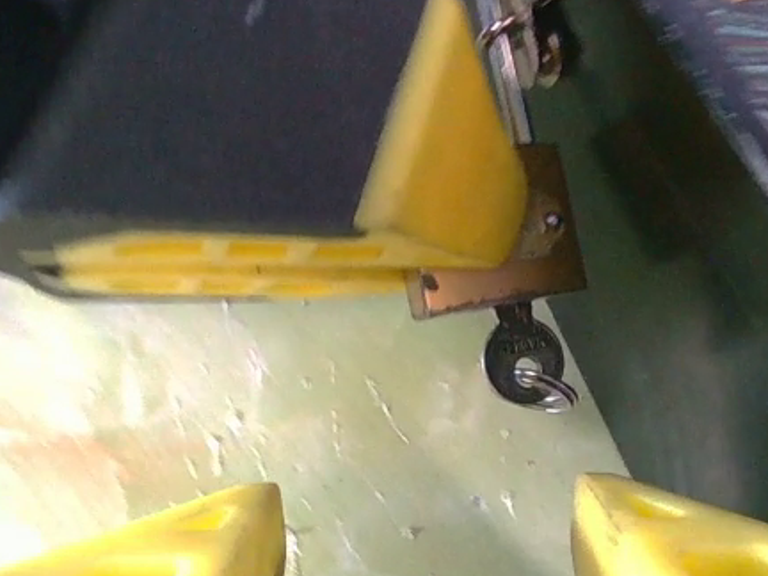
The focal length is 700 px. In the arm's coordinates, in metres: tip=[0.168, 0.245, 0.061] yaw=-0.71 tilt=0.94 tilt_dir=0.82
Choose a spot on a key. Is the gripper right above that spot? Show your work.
Key: pixel (523, 360)
Where the gripper would land: (416, 548)
Error right in the picture ≈ 0.018 m
Error up in the picture ≈ 0.028 m
Picture right, in the arm's axes = (cos(yaw), sin(yaw)) = (cos(-0.71), sin(-0.71)) = (0.758, -0.652)
Picture up, in the arm's axes = (-sin(yaw), cos(yaw)) = (0.652, 0.758)
Move = error right × picture right + error up × picture up = 0.018 × (0.758, -0.652) + 0.028 × (0.652, 0.758) = (0.032, 0.009) m
Target = tip + move = (0.168, 0.245) + (0.032, 0.009) = (0.200, 0.254) m
Distance to move = √(0.032² + 0.009²) = 0.033 m
Lined up (within 0.02 m)? 0.033 ≥ 0.02, so no
